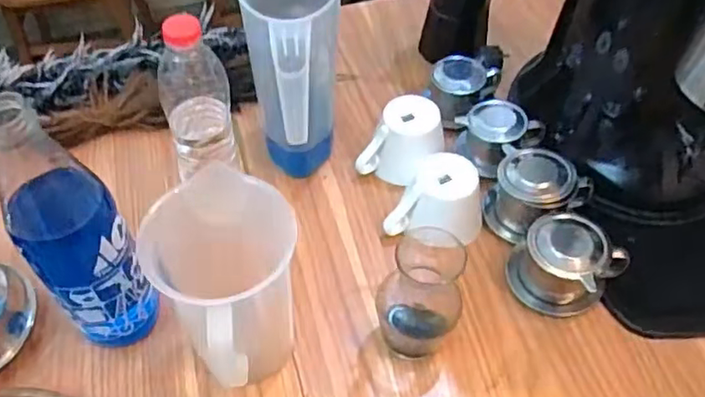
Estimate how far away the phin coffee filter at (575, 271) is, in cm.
57.9
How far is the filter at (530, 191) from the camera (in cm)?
63.1
